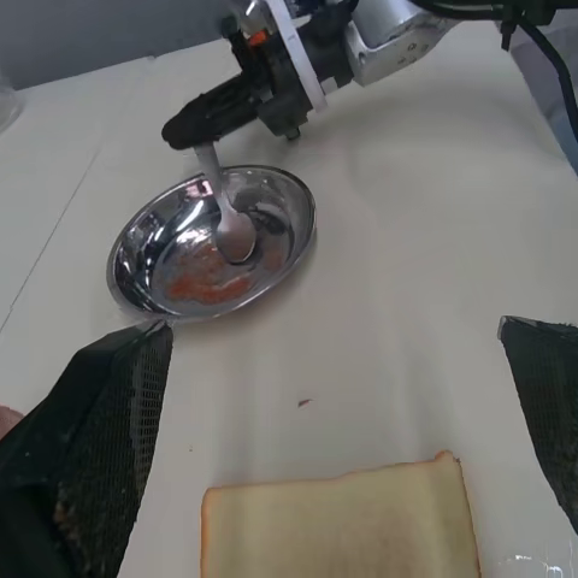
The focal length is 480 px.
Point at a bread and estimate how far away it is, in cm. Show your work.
Location: (396, 520)
Opposite edges: (201, 515), (470, 515)
Size in pixels = 470 − 201 = 269 px
True size ≈ 10.6 cm
Depth = focal length × true size ÷ size in pixels = 480 × 10.6 ÷ 269 = 18.9 cm
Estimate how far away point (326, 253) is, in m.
0.296
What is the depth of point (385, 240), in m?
0.290
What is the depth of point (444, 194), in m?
0.303
